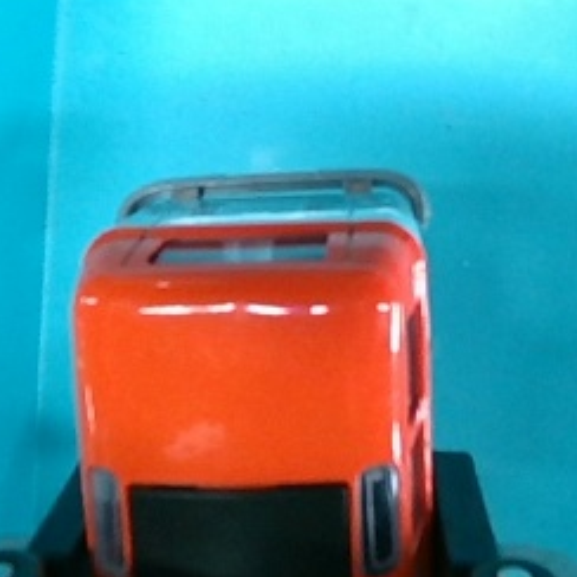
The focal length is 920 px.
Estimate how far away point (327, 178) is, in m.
0.225
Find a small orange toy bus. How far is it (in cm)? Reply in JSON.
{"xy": [249, 310], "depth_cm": 11.2}
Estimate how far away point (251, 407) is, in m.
0.113
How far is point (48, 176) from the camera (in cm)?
25.3
